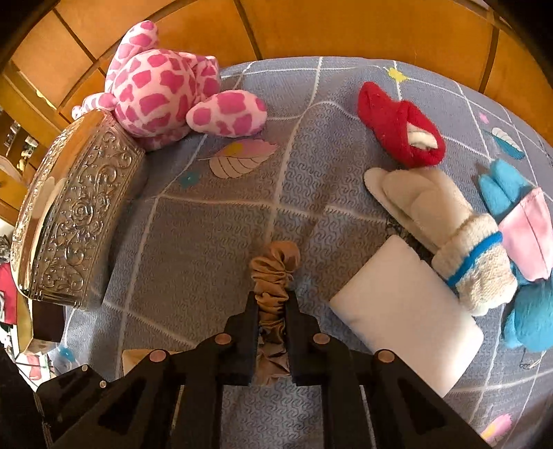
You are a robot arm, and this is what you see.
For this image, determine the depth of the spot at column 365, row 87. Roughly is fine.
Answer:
14 cm
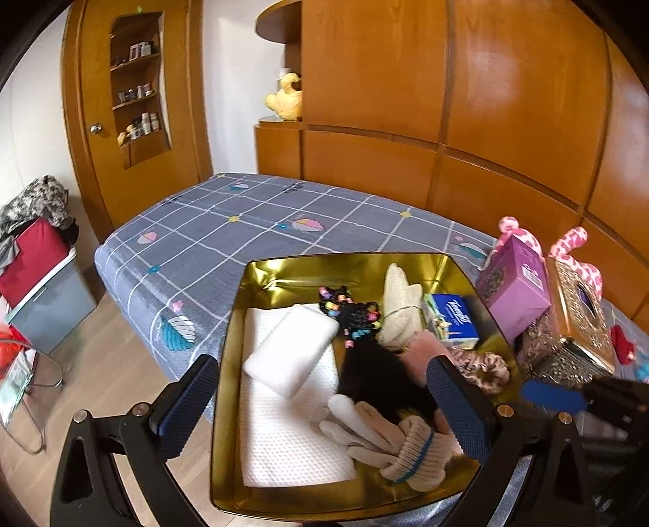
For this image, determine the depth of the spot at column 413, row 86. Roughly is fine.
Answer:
40 cm
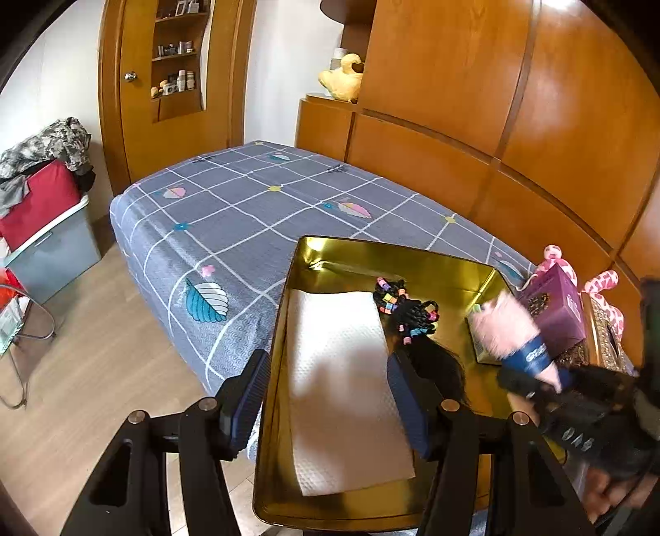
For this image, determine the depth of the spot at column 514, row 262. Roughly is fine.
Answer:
42 cm
